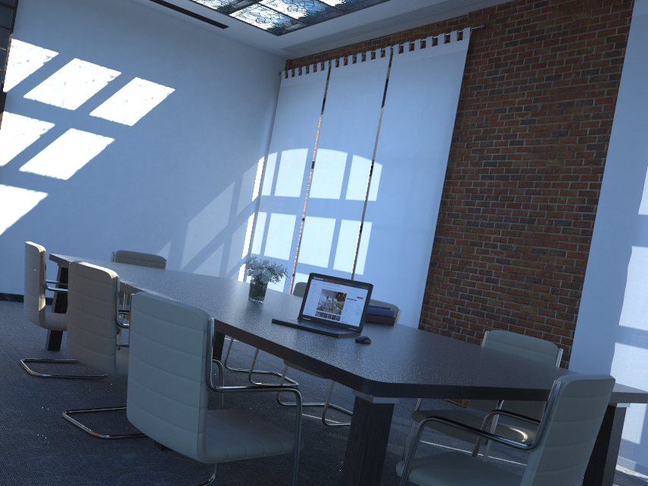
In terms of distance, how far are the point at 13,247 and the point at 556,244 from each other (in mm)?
6287

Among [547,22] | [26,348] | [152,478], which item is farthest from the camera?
[547,22]

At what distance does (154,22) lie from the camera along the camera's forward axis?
9.01 metres

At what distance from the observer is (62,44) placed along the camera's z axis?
839 centimetres

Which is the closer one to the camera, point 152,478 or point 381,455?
point 381,455

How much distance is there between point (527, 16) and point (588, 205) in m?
2.08

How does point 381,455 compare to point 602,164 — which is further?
point 602,164

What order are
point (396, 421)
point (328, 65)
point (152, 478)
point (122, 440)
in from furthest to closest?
1. point (328, 65)
2. point (396, 421)
3. point (122, 440)
4. point (152, 478)

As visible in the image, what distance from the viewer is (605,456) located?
10.4 ft

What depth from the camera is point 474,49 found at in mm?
6980

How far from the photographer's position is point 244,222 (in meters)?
9.99

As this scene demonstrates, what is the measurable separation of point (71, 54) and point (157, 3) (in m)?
1.66

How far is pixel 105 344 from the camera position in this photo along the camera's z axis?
363 cm

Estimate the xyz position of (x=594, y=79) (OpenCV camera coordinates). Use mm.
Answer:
(2321, -1404, 5739)

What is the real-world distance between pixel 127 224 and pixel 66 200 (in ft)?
2.72

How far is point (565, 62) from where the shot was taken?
6010 mm

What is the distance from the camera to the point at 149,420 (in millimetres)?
2629

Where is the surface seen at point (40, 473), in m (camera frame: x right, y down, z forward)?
(-1.28, 1.04, 3.03)

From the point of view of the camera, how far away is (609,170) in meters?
5.39

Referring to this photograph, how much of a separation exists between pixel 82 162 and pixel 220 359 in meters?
3.55

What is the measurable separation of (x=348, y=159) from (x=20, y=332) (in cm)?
418

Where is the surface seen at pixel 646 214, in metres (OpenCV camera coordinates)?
(2.47, -0.22, 5.07)

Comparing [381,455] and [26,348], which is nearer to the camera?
[381,455]
